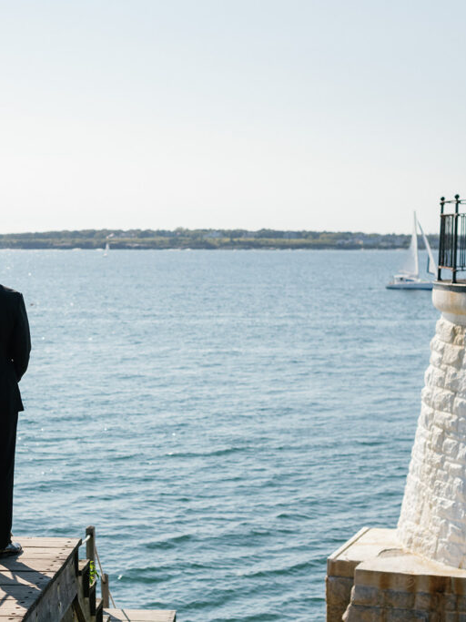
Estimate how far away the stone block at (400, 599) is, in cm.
993.8
